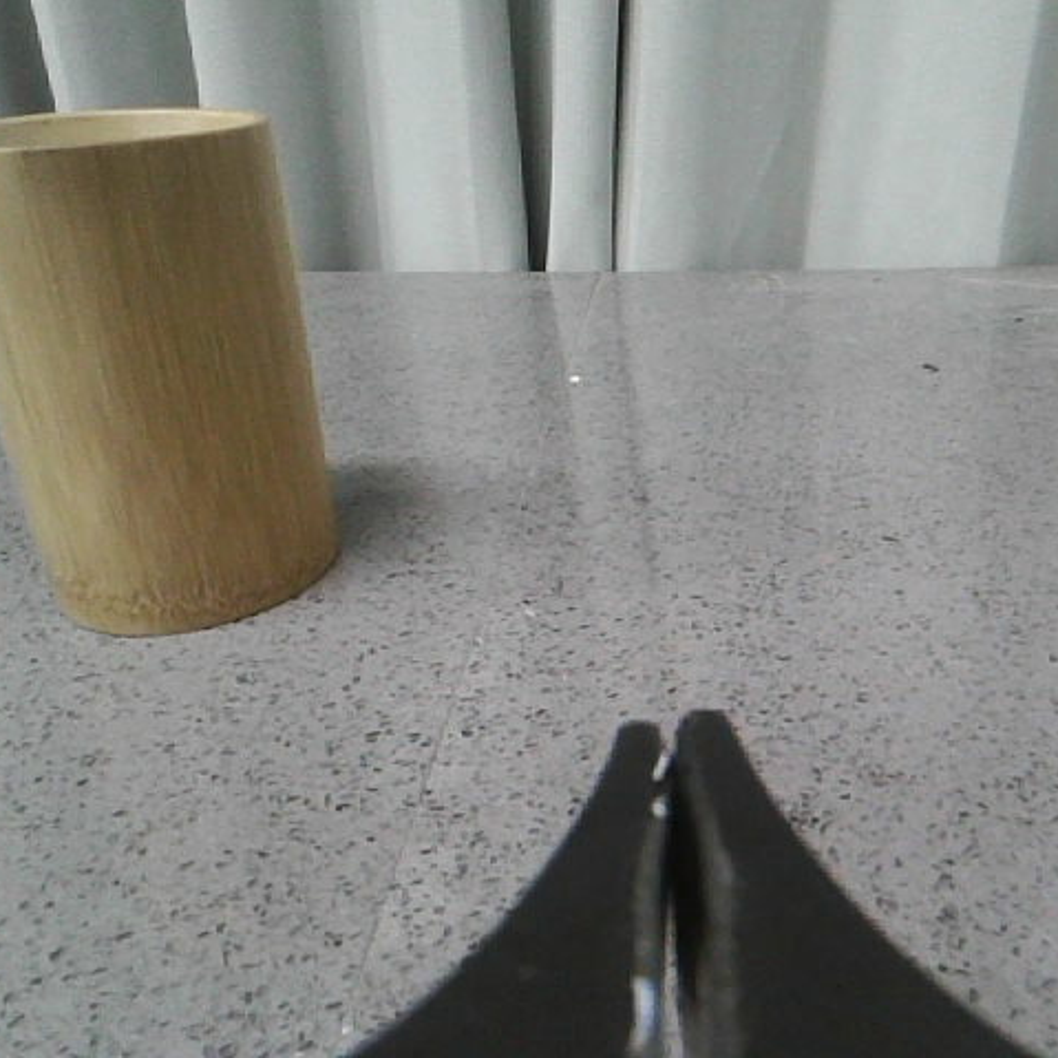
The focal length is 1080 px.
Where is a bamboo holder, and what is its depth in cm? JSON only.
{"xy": [146, 363], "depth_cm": 26.7}
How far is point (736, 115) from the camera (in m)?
0.647
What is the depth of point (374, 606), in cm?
30.9
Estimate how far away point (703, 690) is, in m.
0.271
